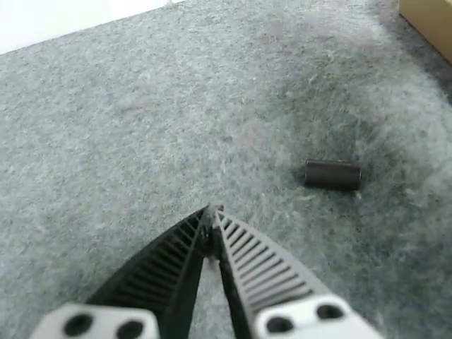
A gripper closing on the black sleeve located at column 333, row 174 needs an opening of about 2 cm.
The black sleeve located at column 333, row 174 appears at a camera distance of 21 cm.
